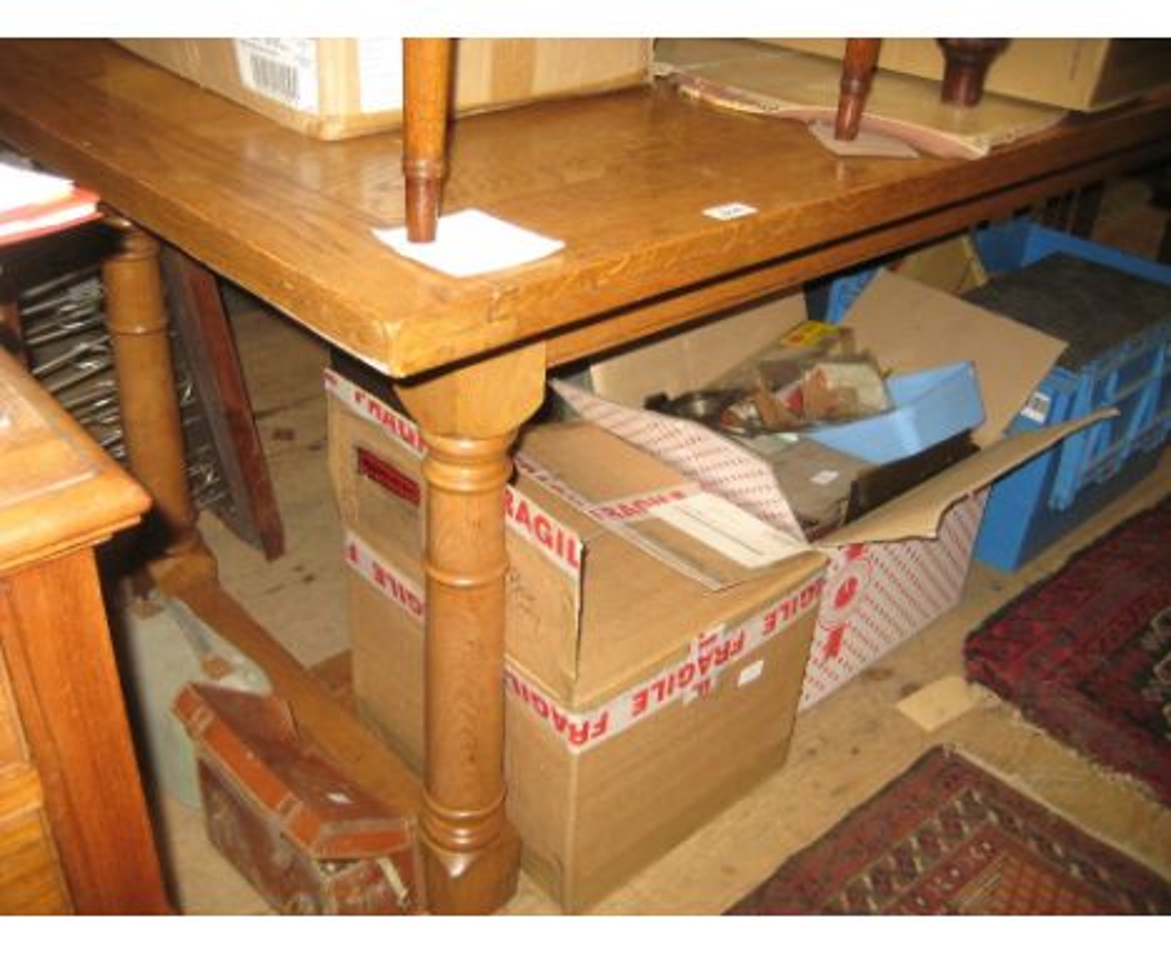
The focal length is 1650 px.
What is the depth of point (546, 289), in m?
1.66
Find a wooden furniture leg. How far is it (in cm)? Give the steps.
Location: (466, 626)
Opposite edges: (461, 912), (476, 366)
Size in the image = √((476 - 461)² + (912 - 366)²) = 546 px
Physical size ≈ 63.9 cm
Depth = focal length · physical size / size in the image = 1650 · 63.9 / 546 = 193.1 cm
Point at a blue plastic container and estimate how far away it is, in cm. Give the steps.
Location: (912, 416)
Opposite edges: (836, 449), (979, 386)
Size in the image = √((979 - 836)² + (449 - 386)²) = 156 px
Physical size ≈ 24.0 cm
Depth = focal length · physical size / size in the image = 1650 · 24.0 / 156 = 253.8 cm
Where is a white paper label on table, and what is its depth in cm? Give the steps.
Location: (471, 244)
Opposite edges: (376, 236), (564, 246)
Size in the image = √((564 - 376)² + (246 - 236)²) = 188 px
Physical size ≈ 19.5 cm
Depth = focal length · physical size / size in the image = 1650 · 19.5 / 188 = 171.1 cm
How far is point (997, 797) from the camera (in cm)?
244.2
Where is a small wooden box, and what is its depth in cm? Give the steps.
Location: (294, 812)
Opposite edges: (178, 696), (394, 914)
Size in the image = √((394 - 178)² + (914 - 696)²) = 307 px
Physical size ≈ 39.5 cm
Depth = focal length · physical size / size in the image = 1650 · 39.5 / 307 = 212.3 cm
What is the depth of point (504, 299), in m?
1.63
